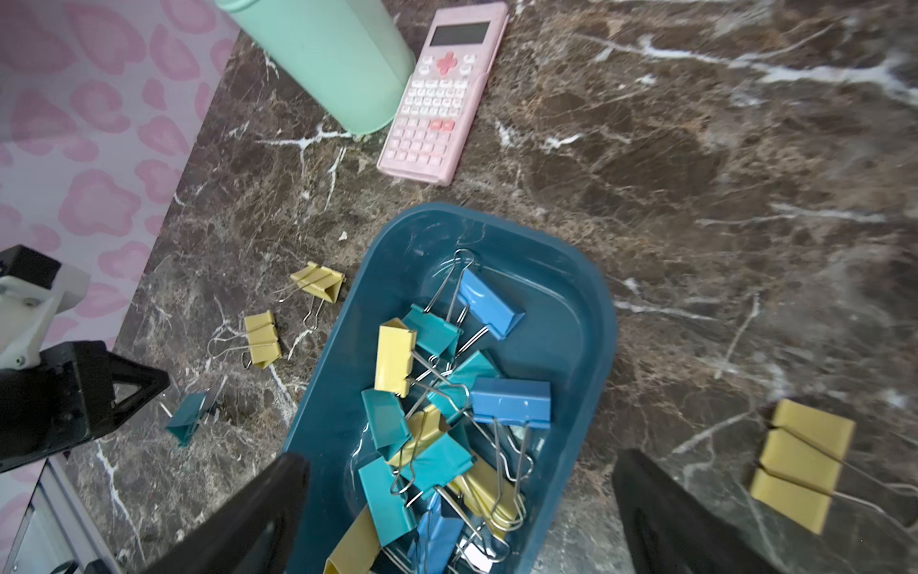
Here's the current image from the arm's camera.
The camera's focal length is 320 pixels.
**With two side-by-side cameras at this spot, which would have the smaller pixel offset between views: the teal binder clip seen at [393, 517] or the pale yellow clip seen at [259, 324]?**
the pale yellow clip

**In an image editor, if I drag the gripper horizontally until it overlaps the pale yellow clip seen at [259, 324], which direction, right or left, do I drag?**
left

